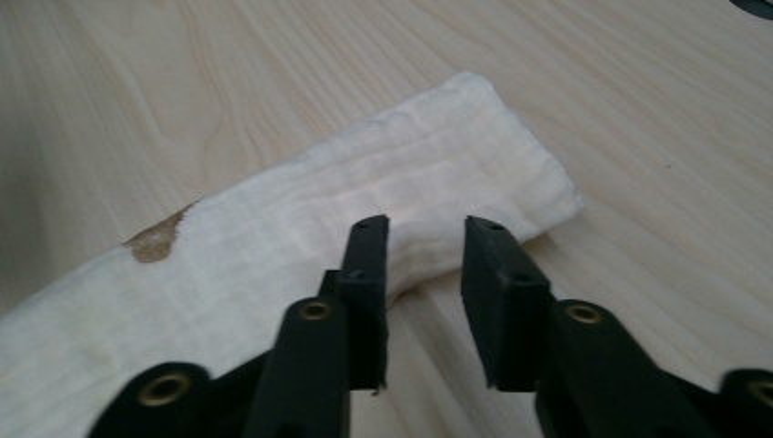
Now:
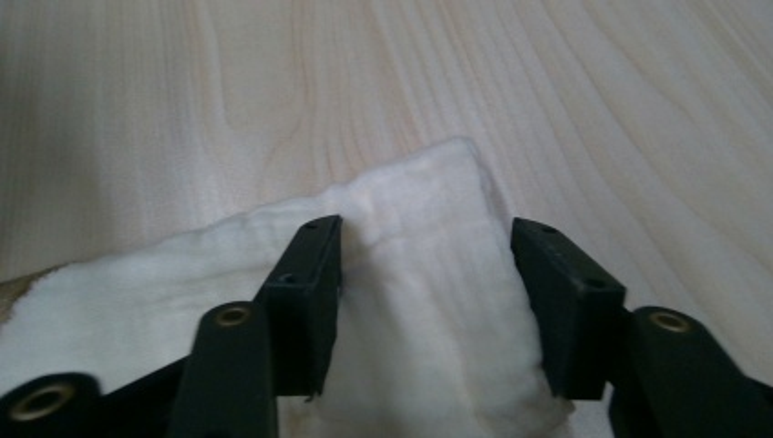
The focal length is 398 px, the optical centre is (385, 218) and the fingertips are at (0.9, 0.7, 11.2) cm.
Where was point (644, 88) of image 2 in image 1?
[461, 37]
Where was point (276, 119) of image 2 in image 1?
[202, 122]
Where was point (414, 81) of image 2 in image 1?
[300, 71]
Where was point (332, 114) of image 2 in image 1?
[245, 108]
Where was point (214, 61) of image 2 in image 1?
[137, 95]
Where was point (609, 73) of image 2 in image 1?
[435, 34]
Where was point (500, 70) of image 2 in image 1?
[360, 49]
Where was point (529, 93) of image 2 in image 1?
[385, 59]
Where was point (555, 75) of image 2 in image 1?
[399, 44]
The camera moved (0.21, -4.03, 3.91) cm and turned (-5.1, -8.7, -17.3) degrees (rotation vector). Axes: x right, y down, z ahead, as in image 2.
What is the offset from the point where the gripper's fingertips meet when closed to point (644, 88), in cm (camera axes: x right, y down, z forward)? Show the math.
Match in image 1: (461, 37)
Lens distortion: small
Without the rotation = (461, 37) rotated by (5.1, 8.7, 17.3) degrees = (592, 26)
Parallax in y = 26 - 88 = -62 px
Pixels from centre = 26 - 218 = -192 px
Depth = (focal length * move down - pixels from centre * move ahead) / parallax = (398 * (-4.03) - (-192) * 3.91) / (-62) = (-1603.94 - (-750.72)) / (-62) = -853.22 / (-62) = 13.8 cm
Right of the camera = (x - centre x) * depth / focal length = (644 - 385) * 13.8 / 398 = 9.0 cm
Down from the camera = (y - centre y) * depth / focal length = (88 - 218) * 13.8 / 398 = -4.5 cm
Offset = (right, down, depth) - fingertips = (9.0, -4.5, 13.8) - (0.9, 0.7, 11.2) = (8.1, -5.2, 2.6) cm
If I closed now, would that point be between the fingertips? no
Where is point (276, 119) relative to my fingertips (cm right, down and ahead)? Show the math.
Match in image 1: (202, 122)
Lens distortion: small
Without the rotation = (202, 122) rotated by (5.1, 8.7, 17.3) degrees = (306, 49)
Parallax in y = 49 - 119 = -70 px
Pixels from centre = 49 - 218 = -169 px
Depth = (focal length * move down - pixels from centre * move ahead) / parallax = (398 * (-4.03) - (-169) * 3.91) / (-70) = (-1603.94 - (-660.79)) / (-70) = -943.15 / (-70) = 13.5 cm
Right of the camera = (x - centre x) * depth / focal length = (276 - 385) * 13.5 / 398 = -3.7 cm
Down from the camera = (y - centre y) * depth / focal length = (119 - 218) * 13.5 / 398 = -3.4 cm
Offset = (right, down, depth) - fingertips = (-3.7, -3.4, 13.5) - (0.9, 0.7, 11.2) = (-4.6, -4.1, 2.3) cm
If I closed now, would that point be between the fingertips? no
